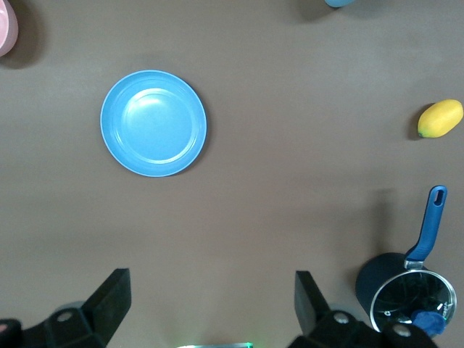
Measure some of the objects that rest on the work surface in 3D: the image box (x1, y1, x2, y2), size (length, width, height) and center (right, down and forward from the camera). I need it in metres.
- blue plate: [101, 70, 207, 177]; [0.197, 0.197, 0.015]; [-0.150, -0.094, 0.545] m

